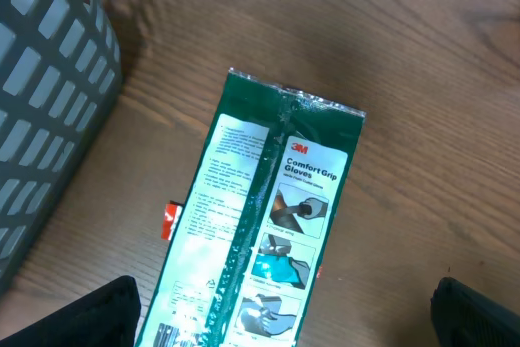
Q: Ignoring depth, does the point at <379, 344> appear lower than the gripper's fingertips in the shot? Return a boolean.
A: true
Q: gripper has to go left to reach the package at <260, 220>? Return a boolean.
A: true
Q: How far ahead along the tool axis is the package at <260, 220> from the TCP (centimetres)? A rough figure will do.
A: 18
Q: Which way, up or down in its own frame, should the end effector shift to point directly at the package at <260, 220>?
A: down
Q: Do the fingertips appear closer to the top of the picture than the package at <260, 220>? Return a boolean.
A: false
